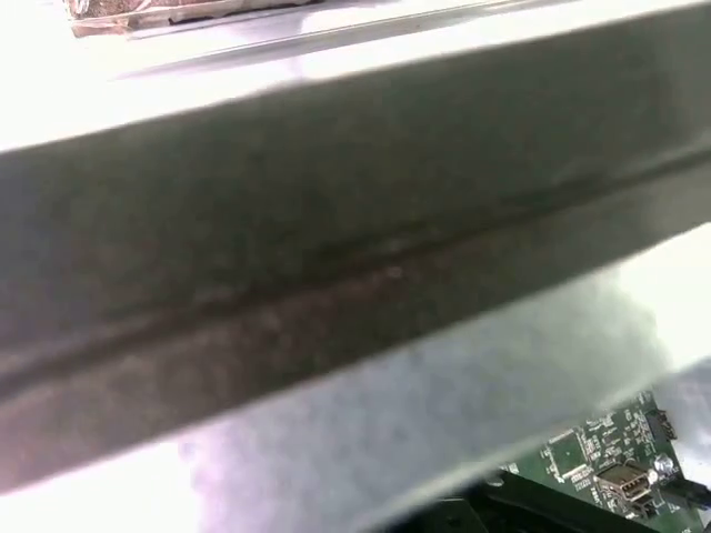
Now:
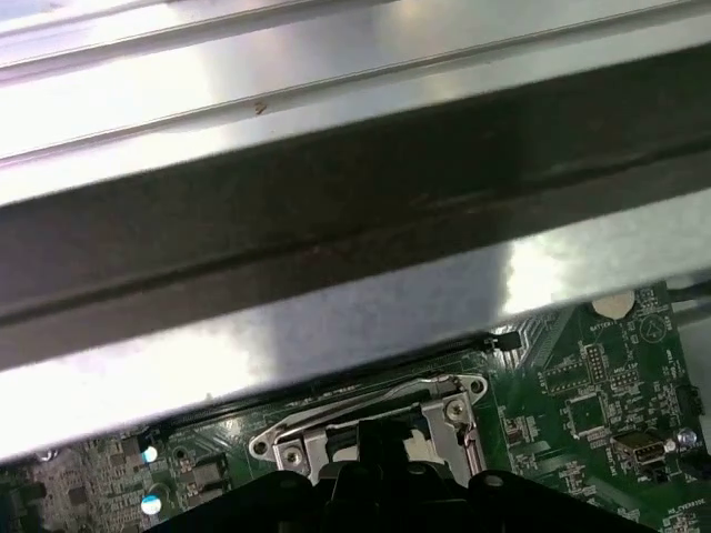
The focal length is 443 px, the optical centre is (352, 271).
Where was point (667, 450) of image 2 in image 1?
[651, 481]
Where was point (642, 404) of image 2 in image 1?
[618, 435]
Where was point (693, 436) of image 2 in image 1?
[670, 463]
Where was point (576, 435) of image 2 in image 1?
[560, 478]
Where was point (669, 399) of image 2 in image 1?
[641, 426]
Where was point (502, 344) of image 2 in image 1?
hidden
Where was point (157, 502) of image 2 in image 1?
out of view
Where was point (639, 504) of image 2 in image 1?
out of view
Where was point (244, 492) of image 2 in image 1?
on the gripper
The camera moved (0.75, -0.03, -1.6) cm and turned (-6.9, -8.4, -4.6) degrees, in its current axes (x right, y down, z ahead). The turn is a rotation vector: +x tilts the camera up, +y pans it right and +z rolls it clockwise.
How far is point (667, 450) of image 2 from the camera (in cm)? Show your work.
Match in image 1: (651, 481)
Lens distortion: small
Without the rotation = (651, 481) rotated by (6.9, 8.4, 4.6) degrees = (718, 465)
Parallax in x = 718 − 667 = 51 px
Pixels from centre = 718 − 352 = 366 px
Depth = (focal length × move right − pixels from centre × move ahead) / parallax = (443 × 0.75 − 366 × (-1.6)) / 51 = (332.25 − (-585.6)) / 51 = 917.85 / 51 = 18.0 cm
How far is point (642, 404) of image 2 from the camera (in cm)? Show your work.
Match in image 1: (618, 435)
Lens distortion: small
Without the rotation = (618, 435) rotated by (6.9, 8.4, 4.6) degrees = (688, 414)
Parallax in x = 688 − 642 = 46 px
Pixels from centre = 688 − 352 = 336 px
Depth = (focal length × move right − pixels from centre × move ahead) / parallax = (443 × 0.75 − 336 × (-1.6)) / 46 = (332.25 − (-537.6)) / 46 = 869.85 / 46 = 18.9 cm
